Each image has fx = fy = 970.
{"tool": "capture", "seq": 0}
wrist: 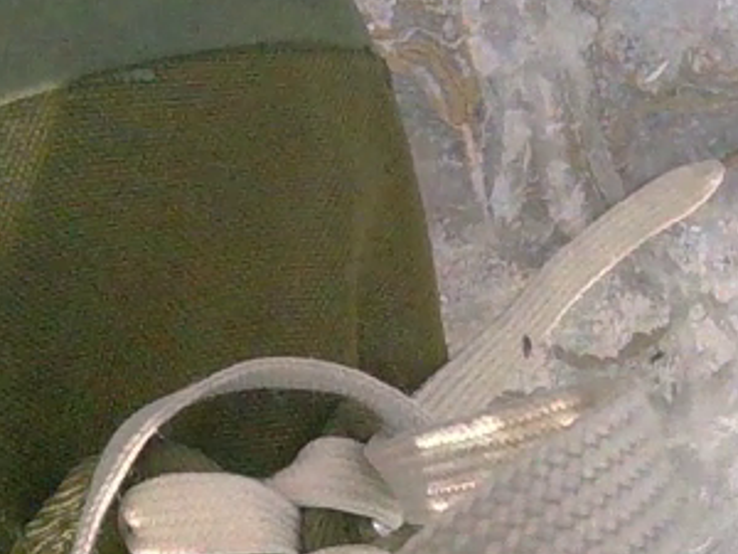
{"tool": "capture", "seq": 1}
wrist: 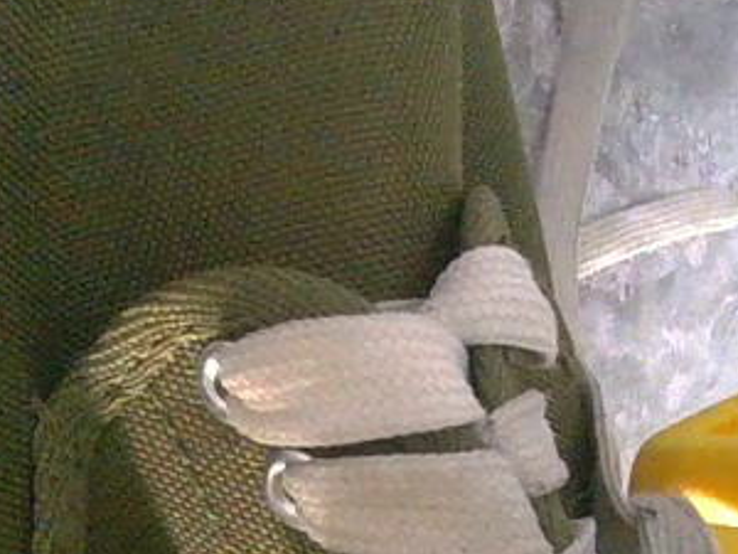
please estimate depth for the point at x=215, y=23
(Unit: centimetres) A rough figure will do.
10
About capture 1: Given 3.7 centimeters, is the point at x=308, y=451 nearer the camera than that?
No.
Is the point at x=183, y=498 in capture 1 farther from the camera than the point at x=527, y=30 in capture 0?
No.
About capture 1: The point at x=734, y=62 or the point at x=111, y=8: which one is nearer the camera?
point at x=111, y=8
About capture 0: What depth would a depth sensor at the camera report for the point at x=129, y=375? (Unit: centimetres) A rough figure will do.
13
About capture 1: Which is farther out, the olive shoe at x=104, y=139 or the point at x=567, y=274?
point at x=567, y=274
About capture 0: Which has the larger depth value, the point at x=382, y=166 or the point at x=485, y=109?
point at x=485, y=109
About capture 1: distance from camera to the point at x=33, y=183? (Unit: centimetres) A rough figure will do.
9
